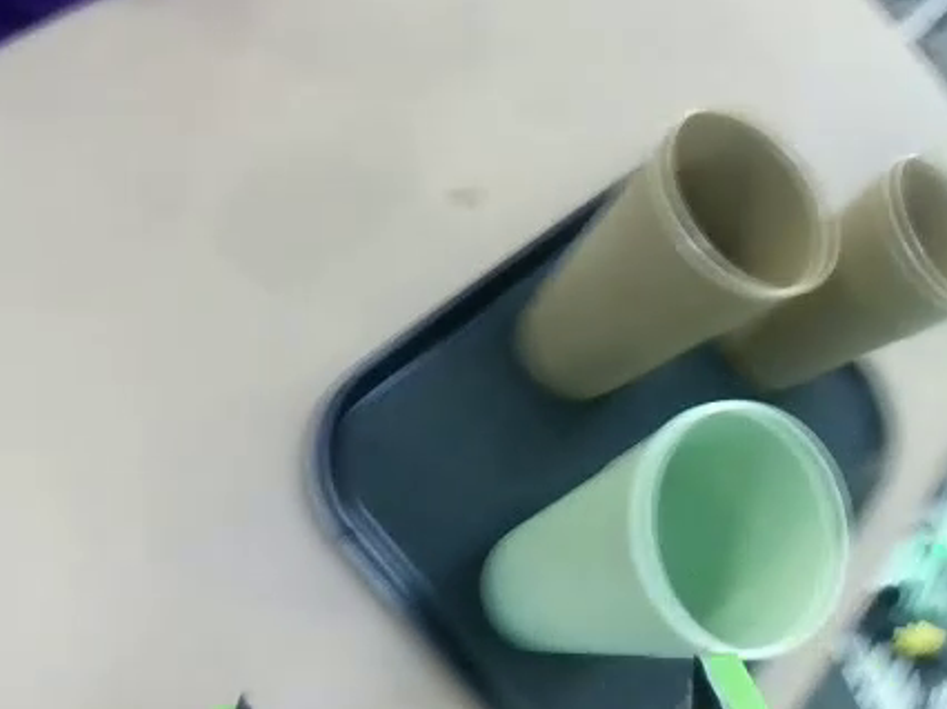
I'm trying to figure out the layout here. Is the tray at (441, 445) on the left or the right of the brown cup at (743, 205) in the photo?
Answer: left
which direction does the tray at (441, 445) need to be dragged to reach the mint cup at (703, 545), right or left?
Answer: right
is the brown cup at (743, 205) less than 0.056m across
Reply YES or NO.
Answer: NO
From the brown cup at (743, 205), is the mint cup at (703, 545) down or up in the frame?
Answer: down
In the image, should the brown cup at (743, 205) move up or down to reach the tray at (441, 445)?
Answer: down
